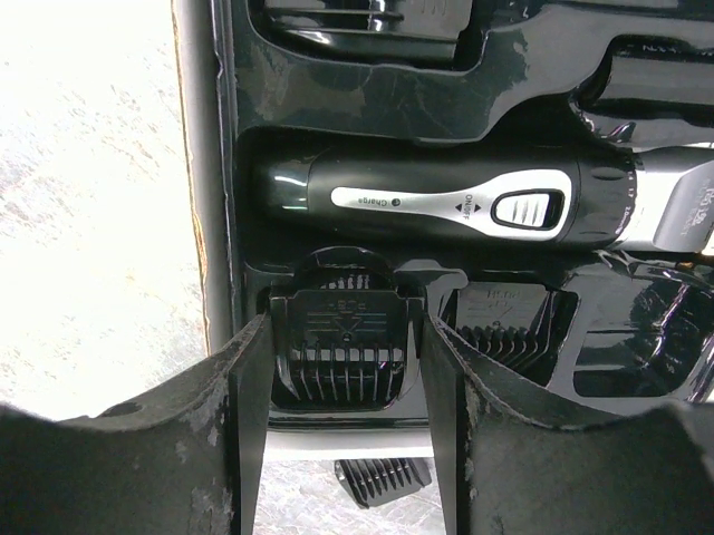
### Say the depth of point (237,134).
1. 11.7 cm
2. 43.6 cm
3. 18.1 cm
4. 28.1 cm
1.

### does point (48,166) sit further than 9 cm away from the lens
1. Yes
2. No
1.

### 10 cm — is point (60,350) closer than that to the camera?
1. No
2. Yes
1.

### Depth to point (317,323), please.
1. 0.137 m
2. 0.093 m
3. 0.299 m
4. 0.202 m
1.

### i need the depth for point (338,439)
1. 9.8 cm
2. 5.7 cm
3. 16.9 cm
3.

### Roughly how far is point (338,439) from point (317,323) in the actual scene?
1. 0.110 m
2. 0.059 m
2.

